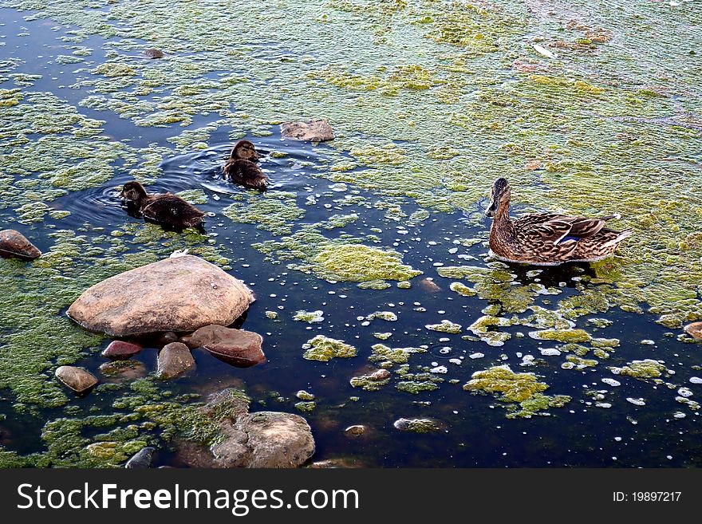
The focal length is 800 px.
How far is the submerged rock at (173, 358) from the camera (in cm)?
507.8
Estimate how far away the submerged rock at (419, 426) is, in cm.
466.4
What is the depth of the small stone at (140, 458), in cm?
430.1
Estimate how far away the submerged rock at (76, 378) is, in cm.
489.8
